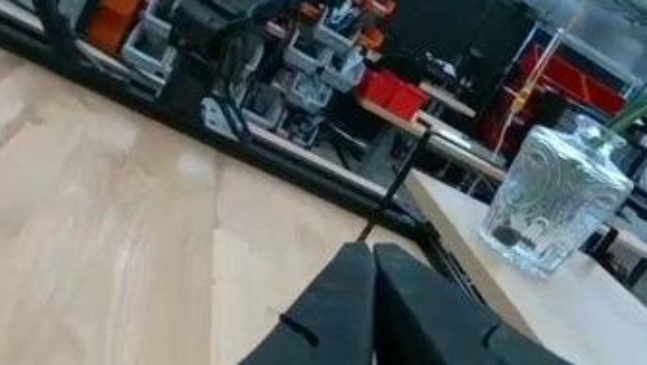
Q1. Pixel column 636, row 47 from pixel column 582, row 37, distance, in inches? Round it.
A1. Looks like 17 in.

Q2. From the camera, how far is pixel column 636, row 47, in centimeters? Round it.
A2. Roughly 490 cm from the viewpoint.

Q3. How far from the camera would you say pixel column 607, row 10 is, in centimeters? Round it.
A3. The camera is 486 cm from pixel column 607, row 10.

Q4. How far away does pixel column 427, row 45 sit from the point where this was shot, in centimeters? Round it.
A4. 486 cm.

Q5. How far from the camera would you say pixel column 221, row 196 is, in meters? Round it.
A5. 0.64 m.

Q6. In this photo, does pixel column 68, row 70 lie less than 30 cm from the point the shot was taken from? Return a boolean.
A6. false

